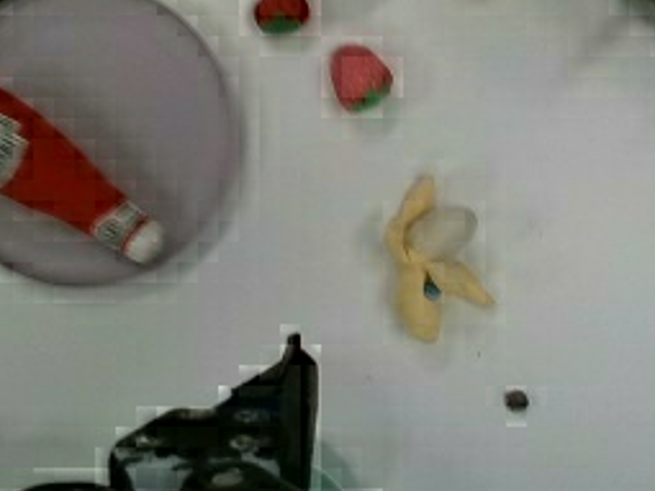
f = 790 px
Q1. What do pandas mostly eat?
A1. Bamboo

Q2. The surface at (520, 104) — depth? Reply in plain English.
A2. It's about 61.5 cm away.

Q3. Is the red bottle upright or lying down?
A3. The red bottle is lying down.

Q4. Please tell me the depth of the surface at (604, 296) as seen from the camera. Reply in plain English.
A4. About 62.2 cm.

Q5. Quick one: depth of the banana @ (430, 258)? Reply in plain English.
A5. Close to 58.1 cm.

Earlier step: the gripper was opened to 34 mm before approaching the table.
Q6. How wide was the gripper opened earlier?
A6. It was opened to 34 mm.

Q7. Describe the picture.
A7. A black gripper is over a pale table with a red bottle on a round plate, two strawberries, a partly peeled banana and a small dark object.

